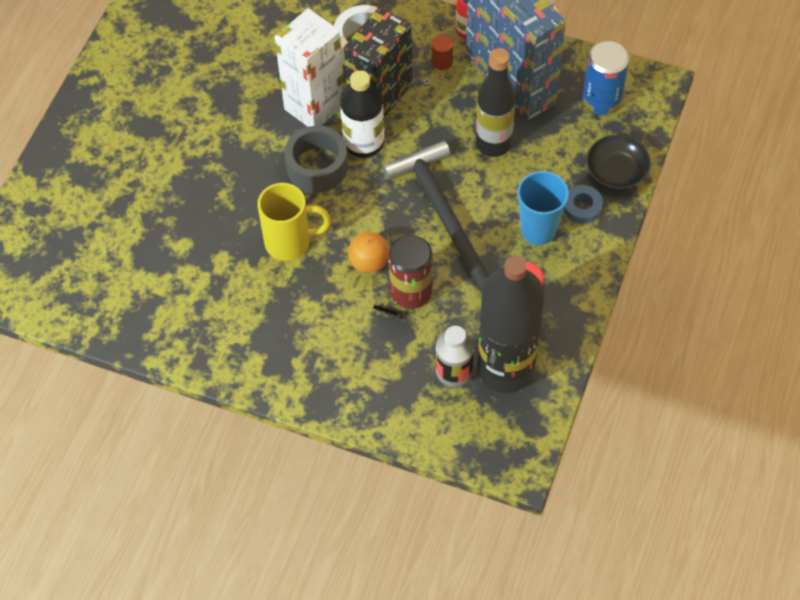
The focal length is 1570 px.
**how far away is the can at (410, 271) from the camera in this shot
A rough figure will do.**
That's 8 feet.

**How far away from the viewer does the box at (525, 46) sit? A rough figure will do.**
That's 8 feet.

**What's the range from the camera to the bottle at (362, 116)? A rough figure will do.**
Looks like 8 feet.

